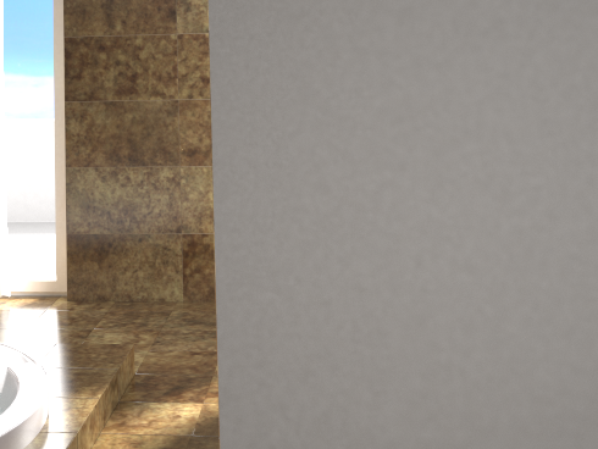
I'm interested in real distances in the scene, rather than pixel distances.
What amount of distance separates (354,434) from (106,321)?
12.2 feet

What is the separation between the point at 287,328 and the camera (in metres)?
1.99

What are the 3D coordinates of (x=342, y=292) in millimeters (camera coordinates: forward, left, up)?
(1974, -74, -112)

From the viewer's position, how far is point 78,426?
381cm

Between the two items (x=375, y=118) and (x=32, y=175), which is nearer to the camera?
(x=375, y=118)

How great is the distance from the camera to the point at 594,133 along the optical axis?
1910 mm

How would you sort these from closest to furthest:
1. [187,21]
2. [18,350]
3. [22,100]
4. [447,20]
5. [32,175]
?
[447,20] → [18,350] → [187,21] → [32,175] → [22,100]

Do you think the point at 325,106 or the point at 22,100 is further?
the point at 22,100

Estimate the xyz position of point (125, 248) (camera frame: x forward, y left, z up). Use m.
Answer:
(5.90, 0.94, -0.13)

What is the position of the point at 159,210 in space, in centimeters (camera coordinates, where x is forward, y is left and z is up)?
(586, 75, 7)

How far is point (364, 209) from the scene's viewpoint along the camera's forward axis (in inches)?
76.7

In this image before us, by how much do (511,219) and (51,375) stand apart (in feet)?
9.18

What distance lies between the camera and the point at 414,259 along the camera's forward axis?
196 cm

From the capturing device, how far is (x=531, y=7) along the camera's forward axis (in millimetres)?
1875

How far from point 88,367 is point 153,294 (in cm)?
153

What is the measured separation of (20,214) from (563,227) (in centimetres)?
712

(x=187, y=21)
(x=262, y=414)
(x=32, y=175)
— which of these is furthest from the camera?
(x=32, y=175)

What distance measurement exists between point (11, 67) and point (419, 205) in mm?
19303

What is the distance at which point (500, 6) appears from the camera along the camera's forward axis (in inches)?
73.9

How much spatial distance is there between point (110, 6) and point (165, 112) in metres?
0.66

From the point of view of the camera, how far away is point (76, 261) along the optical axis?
233 inches

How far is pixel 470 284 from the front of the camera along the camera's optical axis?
1.96 m

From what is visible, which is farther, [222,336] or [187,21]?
[187,21]
